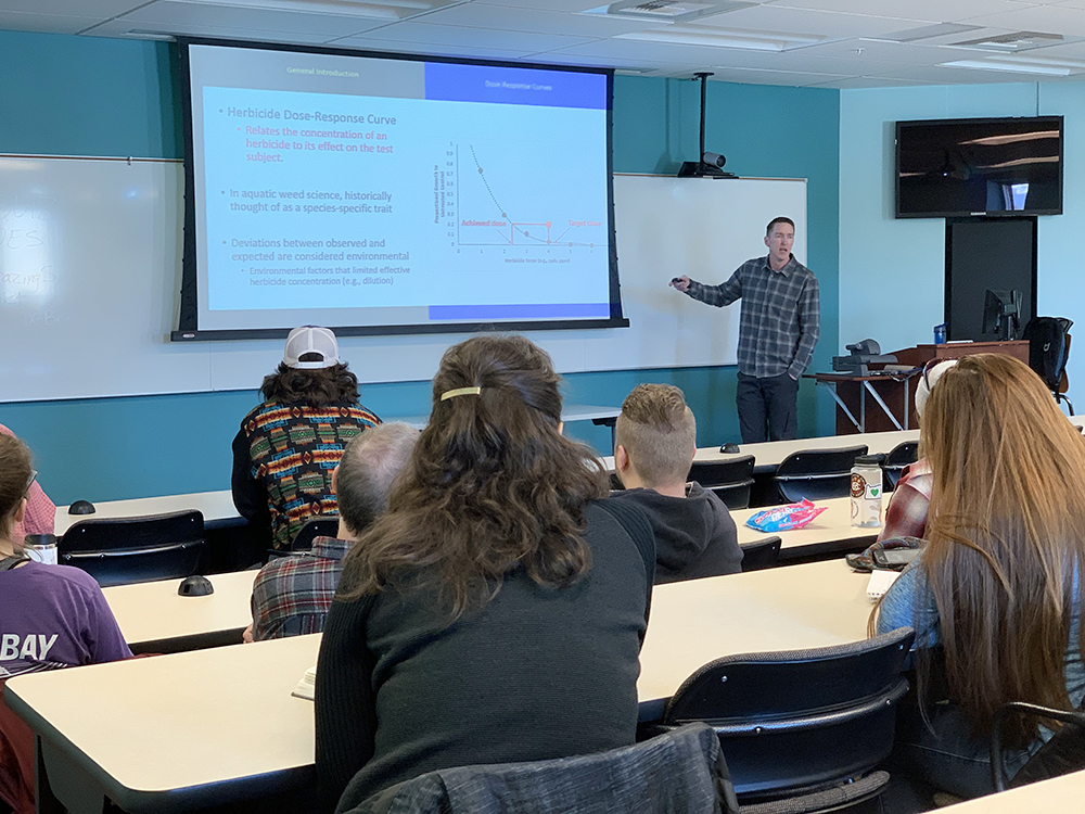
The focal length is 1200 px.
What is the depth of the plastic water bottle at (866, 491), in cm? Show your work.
Opposite edges: (867, 455), (867, 528)
Physical size ≈ 20.9 cm
Size in pixels = 528 − 455 = 73 px
Depth = focal length × physical size / size in pixels = 1200 × 20.9 / 73 = 343.6 cm
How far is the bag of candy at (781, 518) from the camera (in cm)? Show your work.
Opposite edges: (749, 527), (826, 507)
Physical size ≈ 23.5 cm
Size in pixels = √((826 − 749)² + (527 − 507)²) = 80 px
Depth = focal length × physical size / size in pixels = 1200 × 23.5 / 80 = 352.5 cm
